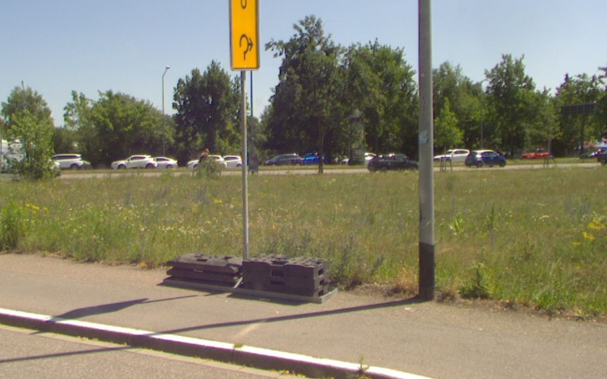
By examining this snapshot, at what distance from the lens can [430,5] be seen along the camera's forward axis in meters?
6.56

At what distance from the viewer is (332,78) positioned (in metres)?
45.0

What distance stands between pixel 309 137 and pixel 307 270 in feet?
228

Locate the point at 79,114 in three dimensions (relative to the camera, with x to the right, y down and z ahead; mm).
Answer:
(-23655, -7605, 67282)

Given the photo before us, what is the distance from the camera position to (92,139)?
2731 inches

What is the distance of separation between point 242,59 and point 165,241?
11.0 feet

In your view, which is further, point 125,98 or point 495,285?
point 125,98

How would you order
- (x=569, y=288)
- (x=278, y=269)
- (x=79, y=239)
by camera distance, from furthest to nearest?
(x=79, y=239) > (x=569, y=288) > (x=278, y=269)

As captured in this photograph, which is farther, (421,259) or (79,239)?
(79,239)

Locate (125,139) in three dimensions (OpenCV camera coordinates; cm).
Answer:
(-1973, -521, 7132)

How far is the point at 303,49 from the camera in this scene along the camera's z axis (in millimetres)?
46151

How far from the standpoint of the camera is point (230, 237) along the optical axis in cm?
922

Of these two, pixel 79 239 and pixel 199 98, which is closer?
pixel 79 239

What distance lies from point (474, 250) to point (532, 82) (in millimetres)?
80449

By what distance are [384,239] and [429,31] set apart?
4272 millimetres

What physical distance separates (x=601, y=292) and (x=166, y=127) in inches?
2724

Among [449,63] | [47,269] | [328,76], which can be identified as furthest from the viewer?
[449,63]

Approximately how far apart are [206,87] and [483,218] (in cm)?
5505

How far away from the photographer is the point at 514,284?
6760 mm

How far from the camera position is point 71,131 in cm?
6796

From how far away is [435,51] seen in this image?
262 inches

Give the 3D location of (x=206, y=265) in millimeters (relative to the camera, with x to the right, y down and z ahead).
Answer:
(-1055, 784, 7072)

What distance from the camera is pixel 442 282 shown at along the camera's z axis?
7172mm
